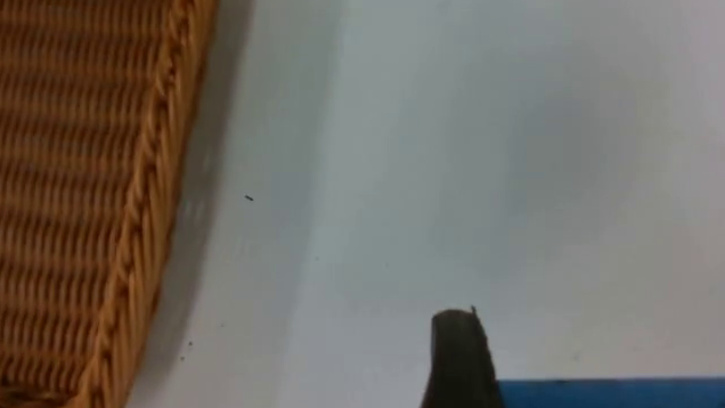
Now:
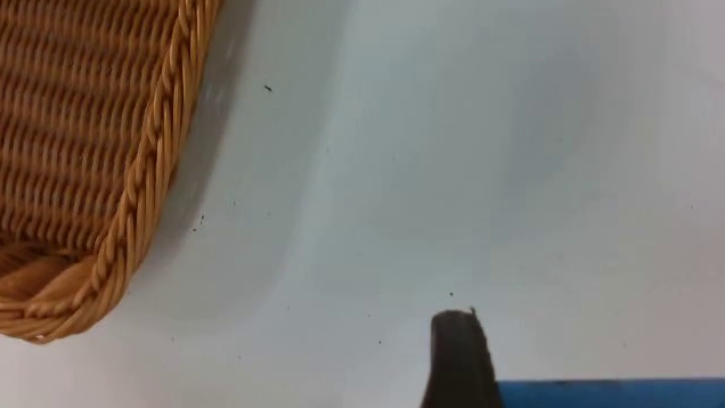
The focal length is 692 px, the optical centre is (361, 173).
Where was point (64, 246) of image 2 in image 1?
[47, 389]
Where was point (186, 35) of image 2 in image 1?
[151, 161]
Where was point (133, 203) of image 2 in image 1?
[108, 344]
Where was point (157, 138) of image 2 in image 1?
[129, 273]
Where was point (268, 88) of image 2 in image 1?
[249, 198]
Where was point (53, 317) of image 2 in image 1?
out of view
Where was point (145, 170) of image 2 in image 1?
[118, 309]
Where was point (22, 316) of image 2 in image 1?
out of view
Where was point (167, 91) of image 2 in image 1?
[136, 222]
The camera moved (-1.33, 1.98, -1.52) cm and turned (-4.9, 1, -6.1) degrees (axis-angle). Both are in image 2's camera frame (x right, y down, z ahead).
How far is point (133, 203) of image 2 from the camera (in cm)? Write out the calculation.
Match in image 1: (108, 344)
Lens distortion: small
Without the rotation = (108, 344) rotated by (4.9, -1, 6.1) degrees = (85, 255)
Disparity in y = 255 − 203 = 52 px
Pixels from centre = 255 − 173 = 82 px
Depth = (focal length × move down − pixels from centre × move ahead) ÷ disparity = (692 × 1.98 − 82 × (-1.52)) ÷ 52 = (1370.16 − (-124.64)) ÷ 52 = 1494.8 ÷ 52 = 28.7 cm
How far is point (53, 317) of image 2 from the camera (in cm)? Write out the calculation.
Match in image 1: out of view, so can't triangulate
Depth ≈ 27.6 cm
